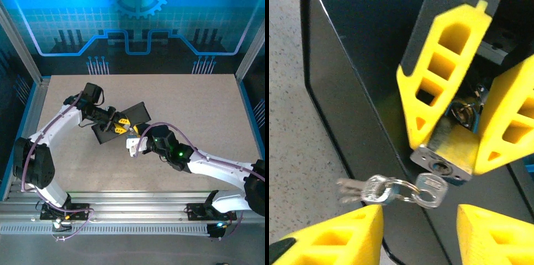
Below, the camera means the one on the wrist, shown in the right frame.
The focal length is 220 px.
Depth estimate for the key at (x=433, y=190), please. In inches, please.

4.1 inches

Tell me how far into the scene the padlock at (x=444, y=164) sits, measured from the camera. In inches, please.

4.0 inches

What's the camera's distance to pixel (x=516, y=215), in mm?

141 millimetres

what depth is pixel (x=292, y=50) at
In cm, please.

27.4 centimetres

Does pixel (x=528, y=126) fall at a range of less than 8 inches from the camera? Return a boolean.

True

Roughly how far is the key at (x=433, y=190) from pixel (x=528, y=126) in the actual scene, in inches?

2.1 inches

